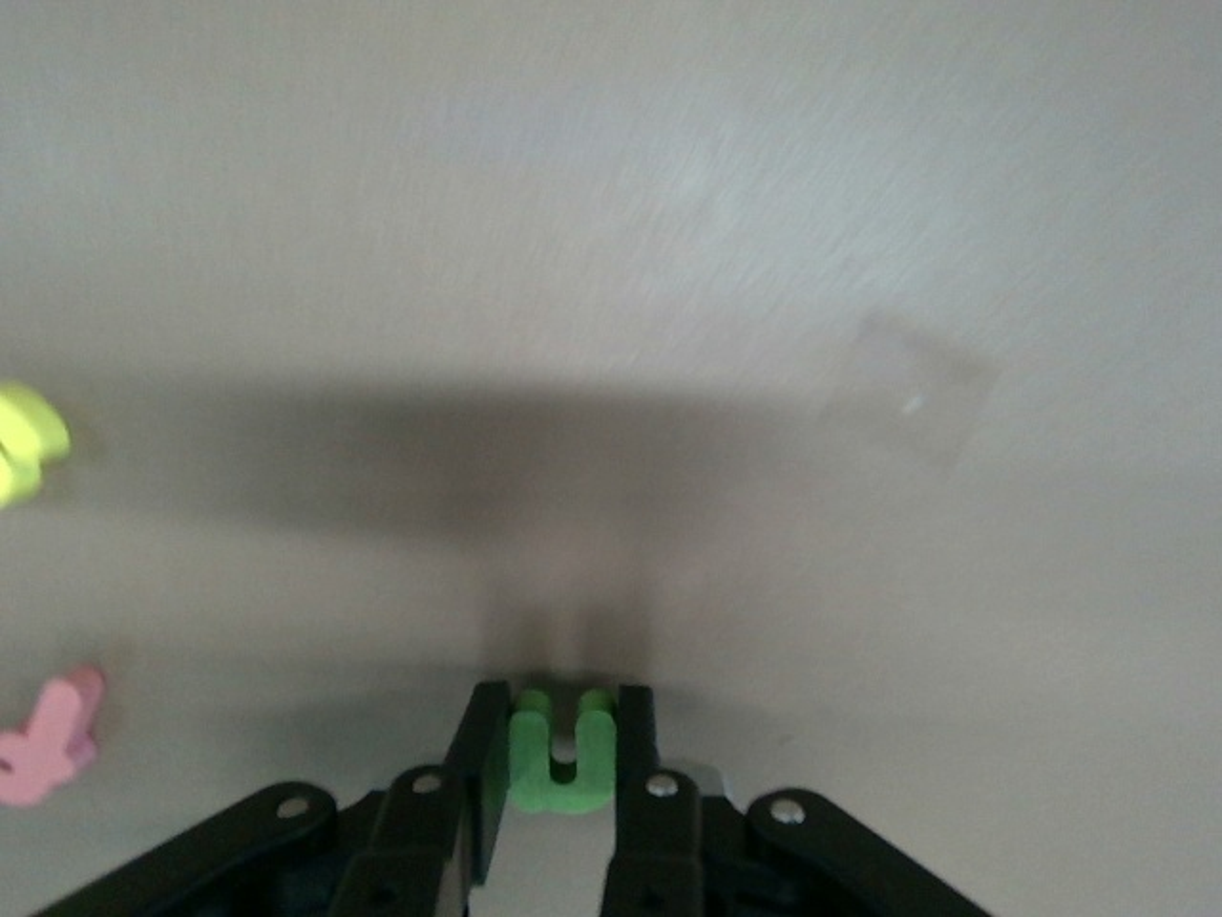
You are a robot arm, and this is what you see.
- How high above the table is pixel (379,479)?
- It's 0.0 cm up.
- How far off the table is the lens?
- The camera is at 15.3 cm.
